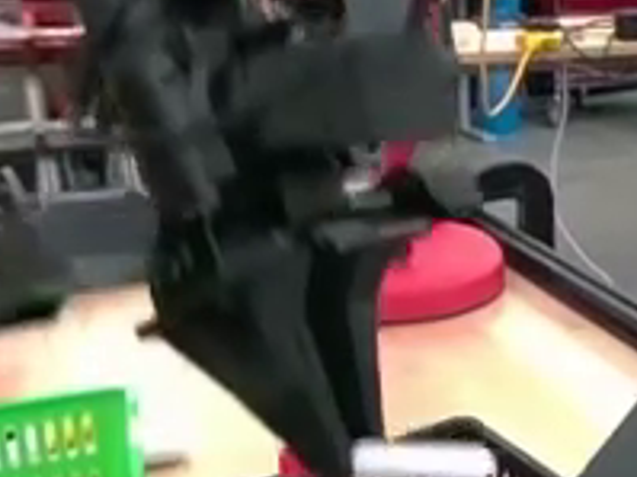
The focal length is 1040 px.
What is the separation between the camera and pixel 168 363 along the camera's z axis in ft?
2.055

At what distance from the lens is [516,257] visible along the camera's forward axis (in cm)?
71.4

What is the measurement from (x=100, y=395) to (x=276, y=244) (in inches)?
6.12

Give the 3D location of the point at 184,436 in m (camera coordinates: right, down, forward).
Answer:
(-0.061, 0.096, 0.538)

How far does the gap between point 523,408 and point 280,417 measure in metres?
0.226

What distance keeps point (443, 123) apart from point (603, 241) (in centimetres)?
306.0

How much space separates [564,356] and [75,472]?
26.5 cm

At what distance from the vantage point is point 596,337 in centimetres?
60.1

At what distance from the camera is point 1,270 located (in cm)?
29.1

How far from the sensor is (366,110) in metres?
0.315

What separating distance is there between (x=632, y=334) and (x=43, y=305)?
36.9 centimetres

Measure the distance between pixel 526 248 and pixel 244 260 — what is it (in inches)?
16.73

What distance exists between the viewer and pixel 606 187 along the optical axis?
3.835 meters

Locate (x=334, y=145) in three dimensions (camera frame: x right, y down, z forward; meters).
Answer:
(0.006, -0.028, 0.326)

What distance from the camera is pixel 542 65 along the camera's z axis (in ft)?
8.725

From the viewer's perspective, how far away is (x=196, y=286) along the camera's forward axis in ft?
1.072

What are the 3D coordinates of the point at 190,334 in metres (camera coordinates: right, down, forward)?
(-0.037, 0.030, 0.344)

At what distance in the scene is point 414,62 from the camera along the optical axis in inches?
12.72
